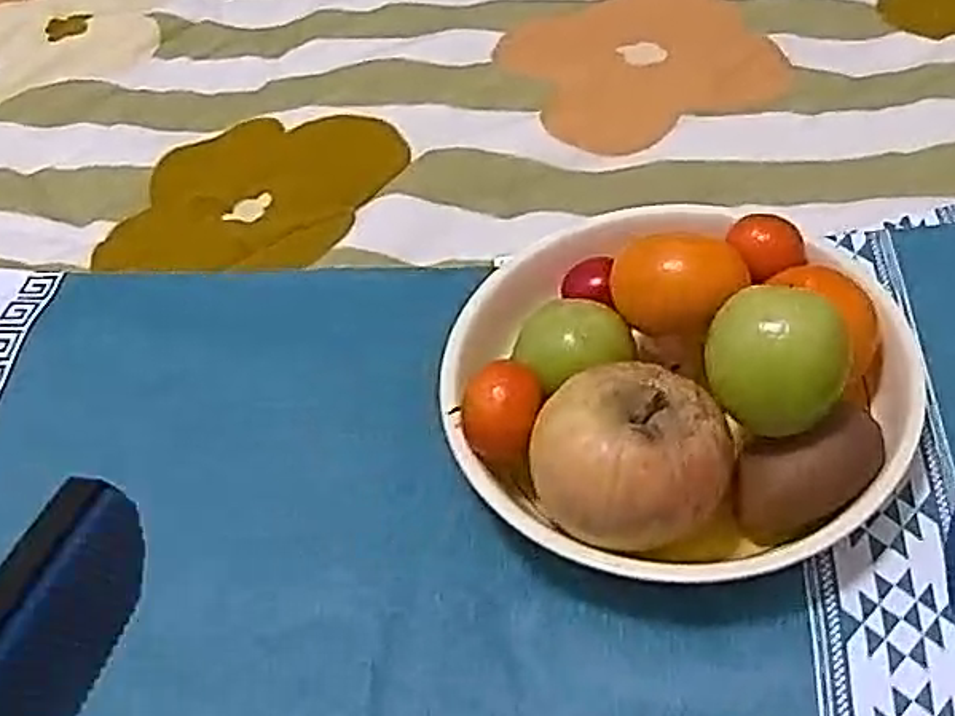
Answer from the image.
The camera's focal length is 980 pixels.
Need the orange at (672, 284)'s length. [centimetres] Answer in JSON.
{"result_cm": 5.6}
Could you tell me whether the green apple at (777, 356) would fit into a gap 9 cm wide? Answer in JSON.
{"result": true}
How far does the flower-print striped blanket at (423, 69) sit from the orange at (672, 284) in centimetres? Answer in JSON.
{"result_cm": 64.3}
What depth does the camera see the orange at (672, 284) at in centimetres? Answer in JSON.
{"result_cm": 39.1}
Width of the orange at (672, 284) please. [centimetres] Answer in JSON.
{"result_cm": 4.0}
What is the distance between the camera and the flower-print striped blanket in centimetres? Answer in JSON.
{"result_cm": 98.5}
